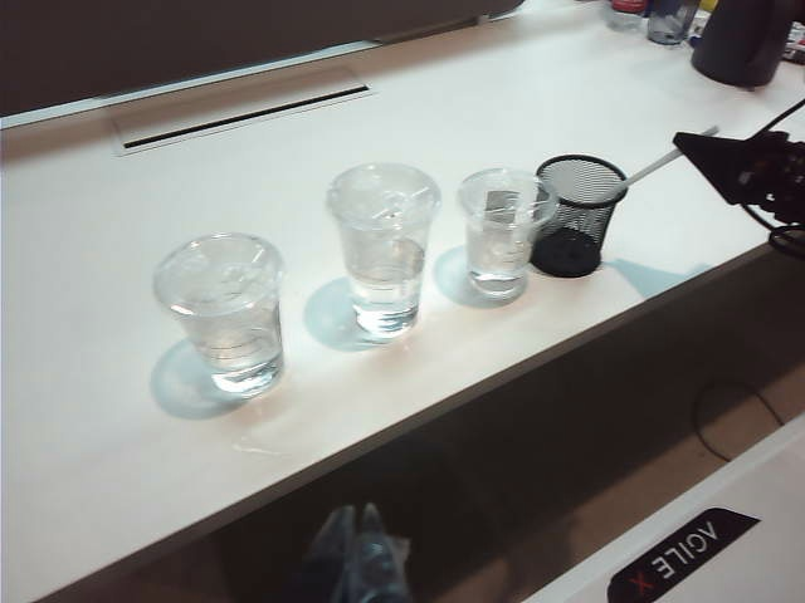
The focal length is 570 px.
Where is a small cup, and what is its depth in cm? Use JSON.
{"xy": [216, 283], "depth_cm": 43.6}
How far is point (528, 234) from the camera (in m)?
0.537
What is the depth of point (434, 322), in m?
0.576
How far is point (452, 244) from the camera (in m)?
0.662
